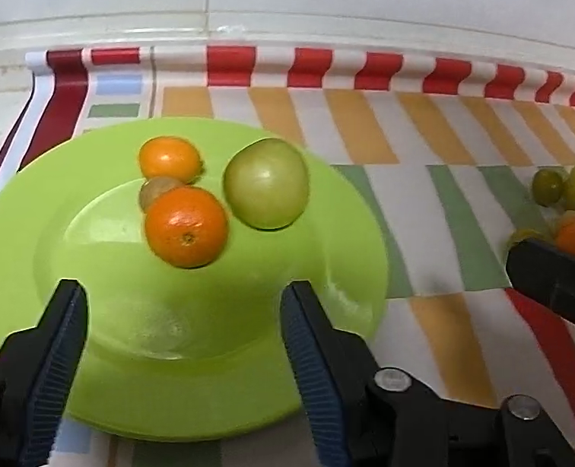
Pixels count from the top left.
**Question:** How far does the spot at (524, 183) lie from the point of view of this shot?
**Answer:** 34.6 centimetres

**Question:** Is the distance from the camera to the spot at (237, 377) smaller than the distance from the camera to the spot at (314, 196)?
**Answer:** Yes

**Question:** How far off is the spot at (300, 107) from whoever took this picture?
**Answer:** 37.6 centimetres

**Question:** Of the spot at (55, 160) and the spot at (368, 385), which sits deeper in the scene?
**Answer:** The spot at (55, 160)

